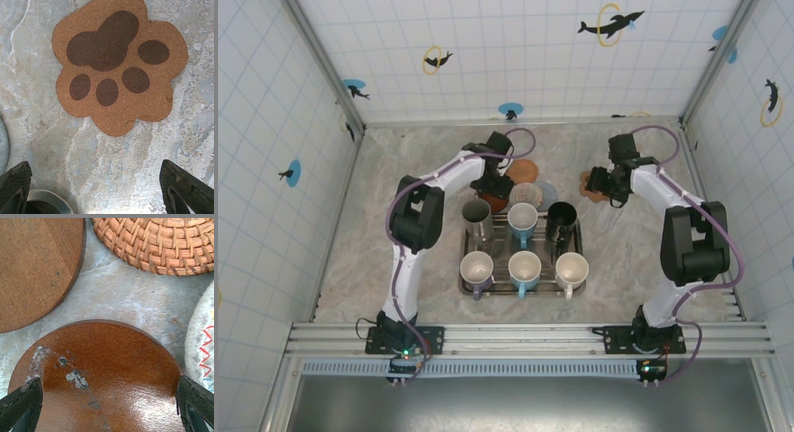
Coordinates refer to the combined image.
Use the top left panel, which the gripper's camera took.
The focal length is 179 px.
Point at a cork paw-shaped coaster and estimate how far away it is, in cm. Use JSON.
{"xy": [120, 68], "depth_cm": 15.4}
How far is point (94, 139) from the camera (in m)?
0.17
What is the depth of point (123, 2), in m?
0.15
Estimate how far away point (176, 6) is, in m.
0.14
